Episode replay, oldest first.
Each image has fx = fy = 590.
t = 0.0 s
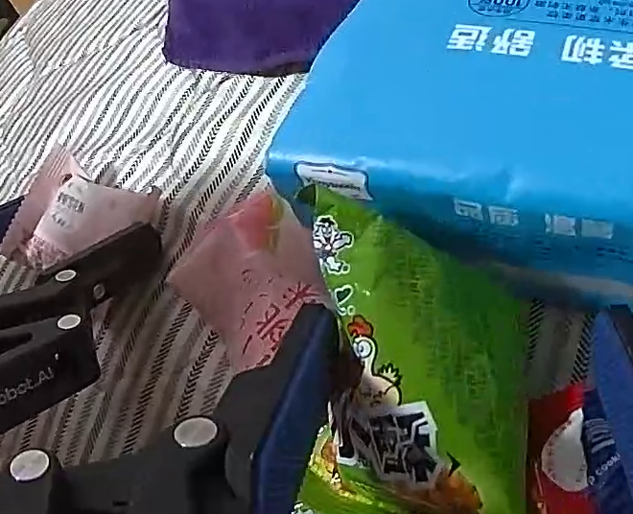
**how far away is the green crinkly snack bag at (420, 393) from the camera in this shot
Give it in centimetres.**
That's 10.1 centimeters.

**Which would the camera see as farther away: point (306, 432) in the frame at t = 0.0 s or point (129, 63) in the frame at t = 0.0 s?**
Point (129, 63) in the frame at t = 0.0 s.

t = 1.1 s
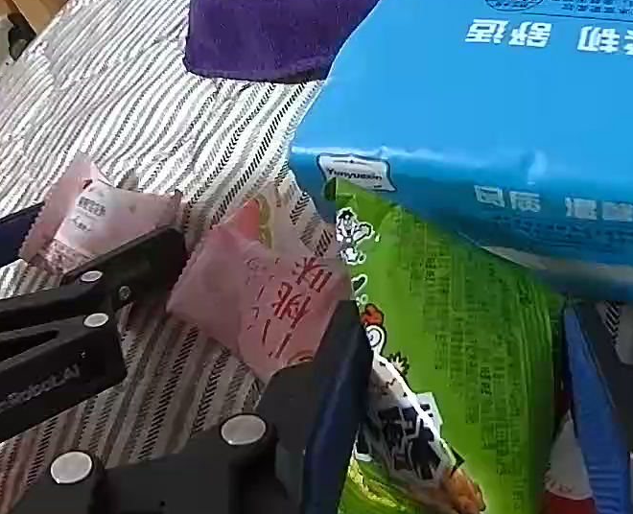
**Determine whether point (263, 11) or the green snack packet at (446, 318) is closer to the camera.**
The green snack packet at (446, 318) is nearer.

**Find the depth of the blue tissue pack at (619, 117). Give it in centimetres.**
About 11.0 centimeters.

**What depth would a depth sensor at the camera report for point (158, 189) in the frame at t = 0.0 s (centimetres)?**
Somewhere near 23.7 centimeters.

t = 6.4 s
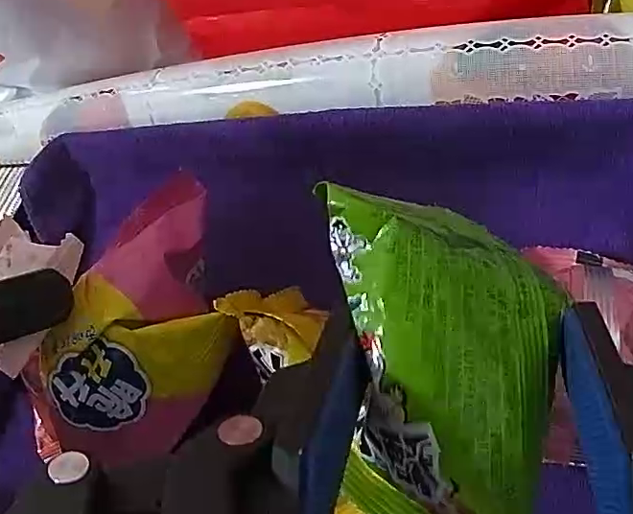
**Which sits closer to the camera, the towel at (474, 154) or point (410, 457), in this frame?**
The nearer one is point (410, 457).

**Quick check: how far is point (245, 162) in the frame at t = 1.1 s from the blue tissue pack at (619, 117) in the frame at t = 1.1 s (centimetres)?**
15.8 centimeters

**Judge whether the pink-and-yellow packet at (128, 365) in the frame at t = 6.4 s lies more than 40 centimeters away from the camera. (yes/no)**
No.

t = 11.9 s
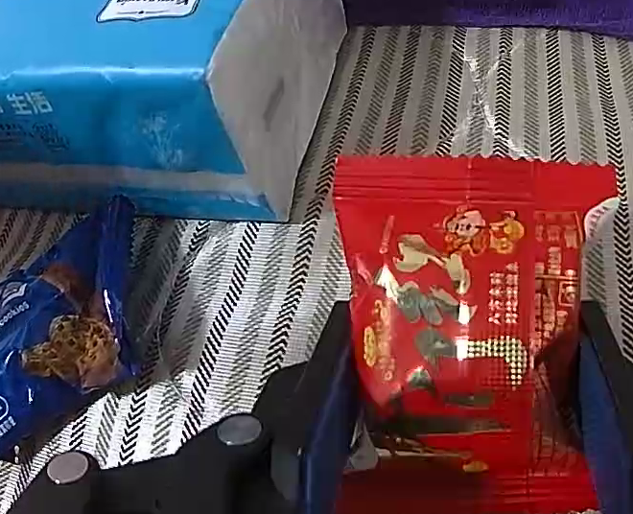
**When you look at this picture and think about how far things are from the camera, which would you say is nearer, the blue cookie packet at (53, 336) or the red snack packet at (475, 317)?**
The red snack packet.

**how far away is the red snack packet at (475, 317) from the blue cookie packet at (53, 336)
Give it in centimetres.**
Looks like 10.1 centimeters.

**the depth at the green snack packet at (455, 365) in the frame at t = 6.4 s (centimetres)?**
I'd say 10.1 centimeters.

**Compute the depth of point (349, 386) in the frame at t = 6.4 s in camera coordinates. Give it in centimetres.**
Around 9.9 centimeters.

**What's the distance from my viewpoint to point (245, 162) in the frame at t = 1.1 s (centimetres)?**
Approximately 23.8 centimeters.

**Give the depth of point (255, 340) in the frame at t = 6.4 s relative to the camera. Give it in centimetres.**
The depth is 16.9 centimeters.

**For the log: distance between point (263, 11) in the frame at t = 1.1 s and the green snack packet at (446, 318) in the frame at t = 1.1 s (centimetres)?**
17.2 centimeters

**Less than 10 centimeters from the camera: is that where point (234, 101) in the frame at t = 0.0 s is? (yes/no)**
No.

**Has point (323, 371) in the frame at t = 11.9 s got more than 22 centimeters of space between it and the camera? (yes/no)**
No.

